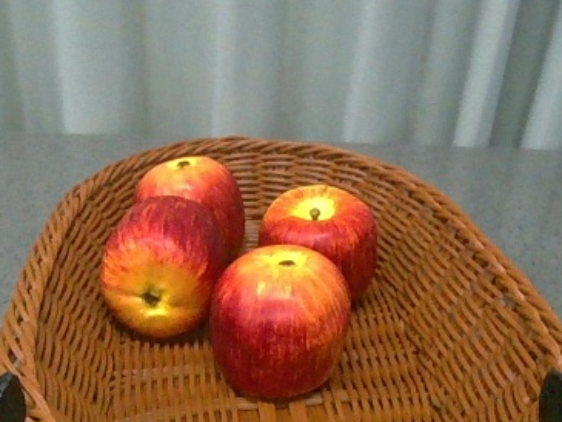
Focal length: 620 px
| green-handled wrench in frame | No. |
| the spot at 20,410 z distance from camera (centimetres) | 9.3 |
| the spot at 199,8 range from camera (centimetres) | 62.5 |
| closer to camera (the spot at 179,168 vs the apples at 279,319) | apples at 279,319 |
